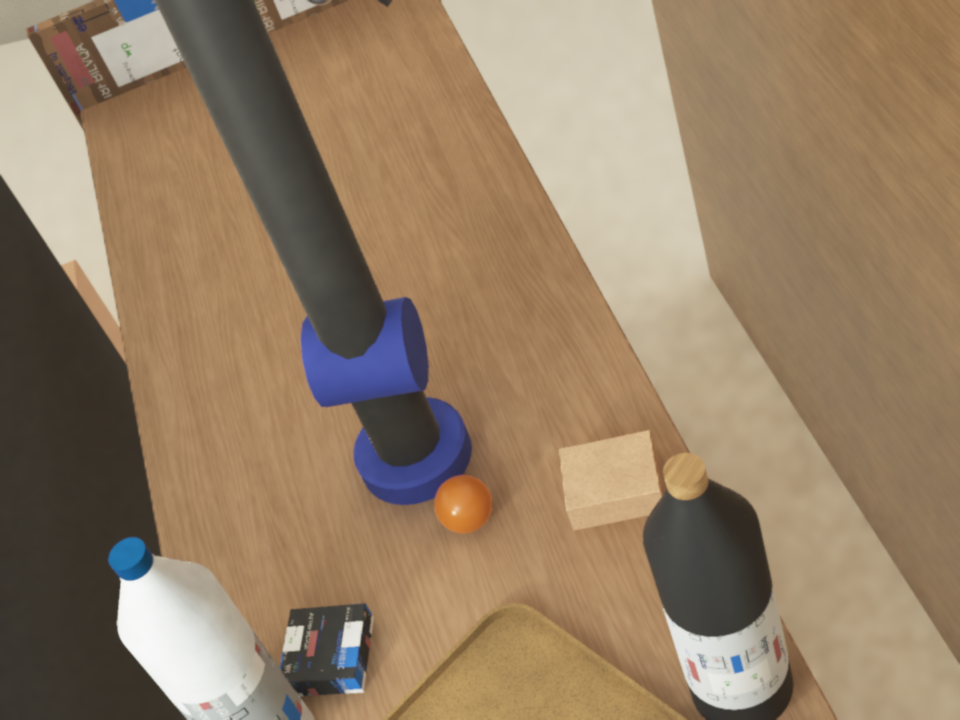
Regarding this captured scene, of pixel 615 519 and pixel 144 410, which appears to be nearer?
pixel 615 519

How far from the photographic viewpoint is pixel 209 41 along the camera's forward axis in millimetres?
1127

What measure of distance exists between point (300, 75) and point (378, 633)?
93.6 cm

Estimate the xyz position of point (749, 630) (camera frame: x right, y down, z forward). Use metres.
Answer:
(0.207, 0.208, 1.138)

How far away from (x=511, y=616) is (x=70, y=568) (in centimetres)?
63.7

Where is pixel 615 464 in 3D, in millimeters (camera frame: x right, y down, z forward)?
(130, 100, 1423)

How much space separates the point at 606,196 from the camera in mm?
3004

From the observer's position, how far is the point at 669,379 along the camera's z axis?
8.666ft

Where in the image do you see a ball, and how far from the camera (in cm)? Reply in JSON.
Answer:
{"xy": [463, 504], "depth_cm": 142.0}

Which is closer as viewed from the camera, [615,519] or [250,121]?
[250,121]

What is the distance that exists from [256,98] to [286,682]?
1.669 ft

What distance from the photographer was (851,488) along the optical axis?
2.36 meters

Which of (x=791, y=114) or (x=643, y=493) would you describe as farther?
(x=791, y=114)

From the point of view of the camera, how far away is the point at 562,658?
1.33 meters

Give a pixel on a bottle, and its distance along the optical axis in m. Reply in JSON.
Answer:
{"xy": [197, 641], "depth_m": 1.168}

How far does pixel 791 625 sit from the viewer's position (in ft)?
7.40

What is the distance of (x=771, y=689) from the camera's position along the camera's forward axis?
1.21 metres

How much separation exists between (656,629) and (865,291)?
2.254ft

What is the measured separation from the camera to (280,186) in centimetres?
122.8
